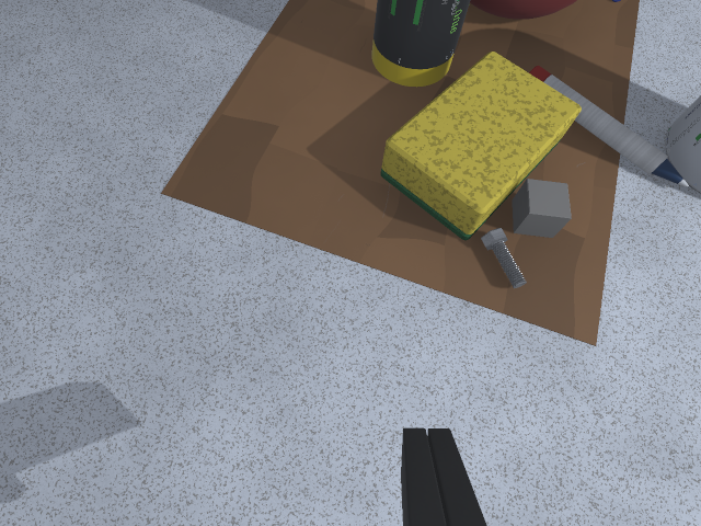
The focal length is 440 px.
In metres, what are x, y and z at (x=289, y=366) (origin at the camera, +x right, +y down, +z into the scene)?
(-0.031, 0.052, 0.225)

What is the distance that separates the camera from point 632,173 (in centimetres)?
28.7

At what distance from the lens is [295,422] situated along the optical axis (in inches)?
8.42

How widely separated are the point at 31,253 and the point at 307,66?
0.686 feet

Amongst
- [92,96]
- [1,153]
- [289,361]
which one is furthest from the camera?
[92,96]

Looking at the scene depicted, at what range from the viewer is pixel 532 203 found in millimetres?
245

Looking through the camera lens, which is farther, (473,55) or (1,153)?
(473,55)

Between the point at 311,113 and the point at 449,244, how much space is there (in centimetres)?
12.8

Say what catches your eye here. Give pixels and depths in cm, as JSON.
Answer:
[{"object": "marker", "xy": [615, 133], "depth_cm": 28.4}, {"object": "cube", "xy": [541, 208], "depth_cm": 24.4}, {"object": "sponge", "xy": [477, 143], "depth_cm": 24.9}, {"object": "bolt", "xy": [503, 255], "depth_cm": 24.6}]

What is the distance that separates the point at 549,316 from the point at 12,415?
0.273m

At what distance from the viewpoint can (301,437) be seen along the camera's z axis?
21.1cm

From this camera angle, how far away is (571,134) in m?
0.298

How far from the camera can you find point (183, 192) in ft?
0.868

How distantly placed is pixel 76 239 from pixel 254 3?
0.725 feet

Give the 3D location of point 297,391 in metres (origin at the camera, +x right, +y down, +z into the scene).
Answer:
(-0.026, 0.064, 0.220)

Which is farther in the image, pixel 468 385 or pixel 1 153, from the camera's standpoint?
pixel 1 153

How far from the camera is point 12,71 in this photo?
0.981ft

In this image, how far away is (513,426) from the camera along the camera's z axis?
8.57 inches
